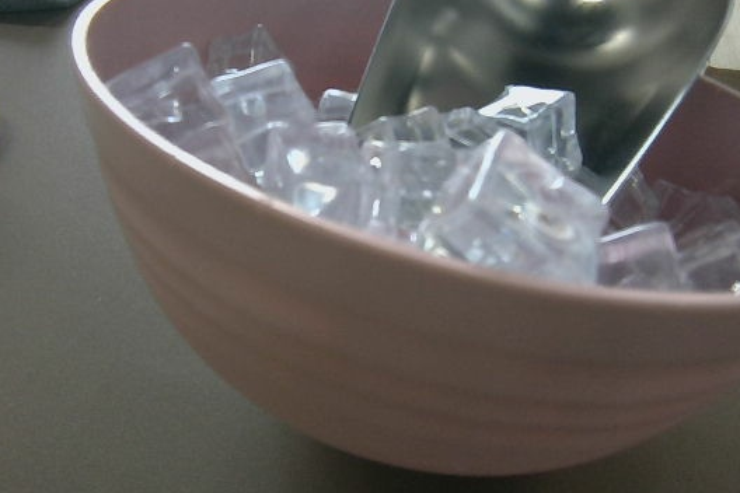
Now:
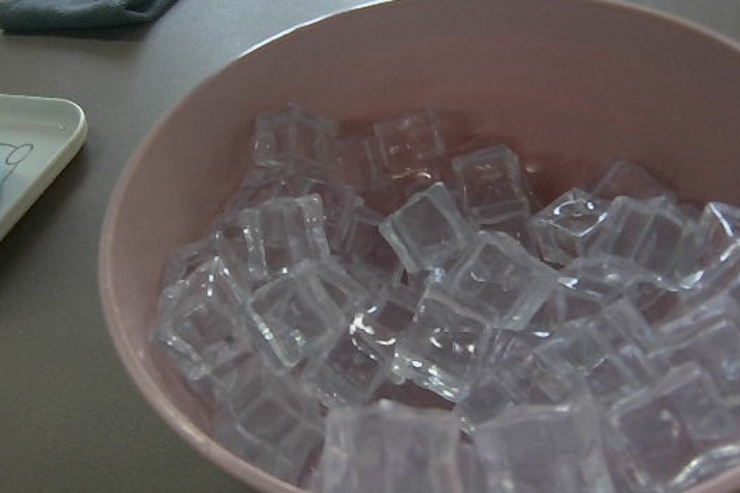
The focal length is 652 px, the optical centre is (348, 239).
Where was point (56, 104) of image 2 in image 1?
out of view
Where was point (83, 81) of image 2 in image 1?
out of view
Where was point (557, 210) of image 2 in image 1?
moved
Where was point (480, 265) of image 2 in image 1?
moved
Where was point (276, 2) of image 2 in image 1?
out of view
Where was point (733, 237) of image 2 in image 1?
moved
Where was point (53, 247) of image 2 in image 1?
out of view
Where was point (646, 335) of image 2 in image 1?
moved
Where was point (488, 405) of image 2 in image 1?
hidden
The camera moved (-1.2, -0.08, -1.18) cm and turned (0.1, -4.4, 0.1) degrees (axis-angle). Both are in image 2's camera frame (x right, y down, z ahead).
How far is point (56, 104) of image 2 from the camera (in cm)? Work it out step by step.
Match in image 1: out of view, so can't triangulate
Depth by eye ≈ 40.8 cm
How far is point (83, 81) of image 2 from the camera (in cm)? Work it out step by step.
Match in image 1: out of view, so can't triangulate
Depth by eye ≈ 44.4 cm
